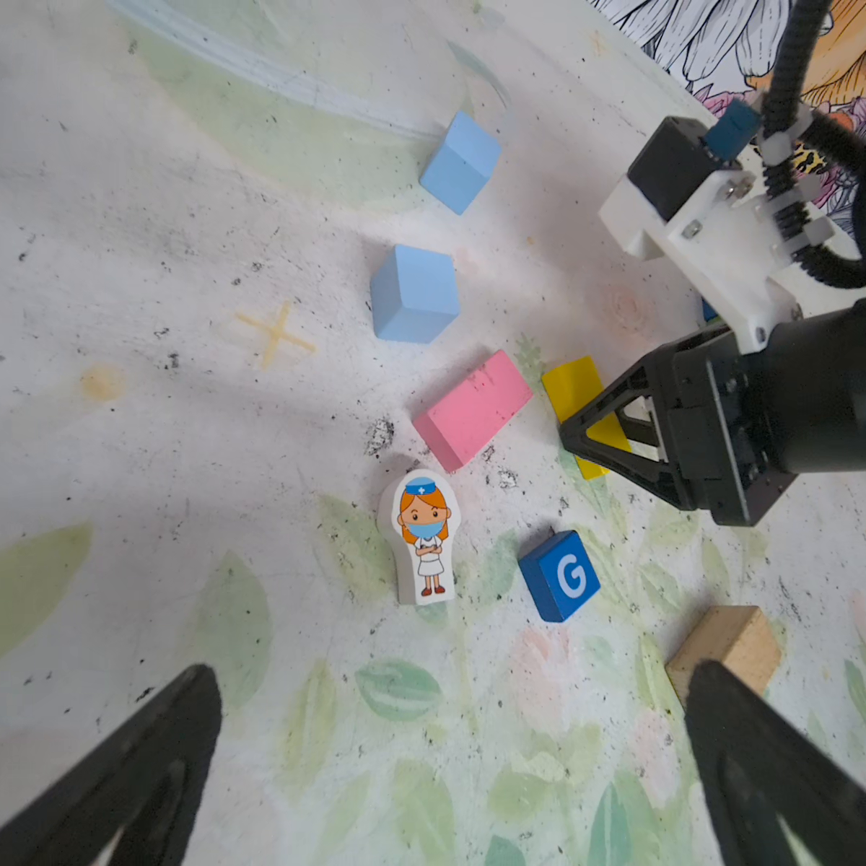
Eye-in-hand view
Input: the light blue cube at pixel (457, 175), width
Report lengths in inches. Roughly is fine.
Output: 1 in
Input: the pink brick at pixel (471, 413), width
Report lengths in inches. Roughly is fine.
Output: 1 in
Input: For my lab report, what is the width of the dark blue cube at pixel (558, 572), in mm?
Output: 33 mm
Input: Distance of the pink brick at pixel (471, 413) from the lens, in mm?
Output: 227 mm
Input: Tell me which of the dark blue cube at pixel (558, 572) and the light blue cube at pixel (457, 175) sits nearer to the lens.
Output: the dark blue cube
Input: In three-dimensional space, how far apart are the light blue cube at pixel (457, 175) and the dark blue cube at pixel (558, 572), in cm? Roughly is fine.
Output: 20 cm
